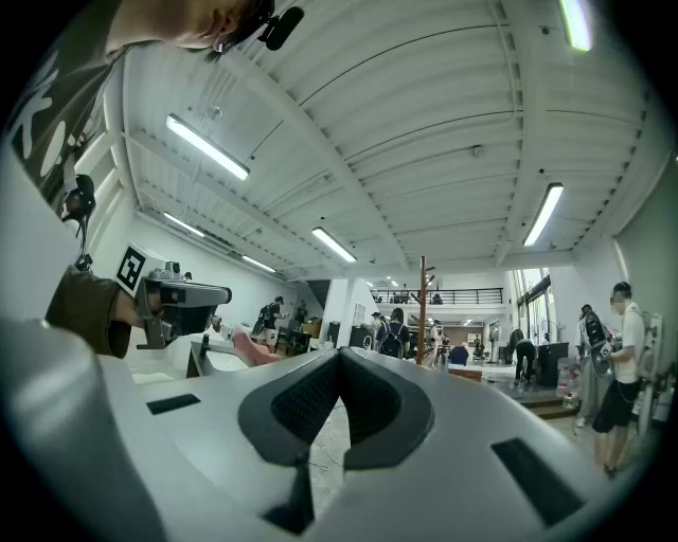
Q1. what is distance of the surface at x=356, y=212 to the camera
Give it in metres.
A1. around 2.37 m

Q2. Distance from camera: which is greater, the surface at x=425, y=205 or the surface at x=459, y=270?
A2. the surface at x=459, y=270

Q3. Give me the depth of the surface at x=234, y=212. Give it in metres.
A3. around 2.84 m

Q4. Guess how far the surface at x=428, y=249 is from the lens. Give it in metres.
A4. around 2.88 m

Q5. Camera distance of the surface at x=436, y=220, in metres?
A5. around 2.13 m

Q6. Compute the depth of the surface at x=351, y=326 in camera coordinates. Give it in metres.
A6. around 4.09 m

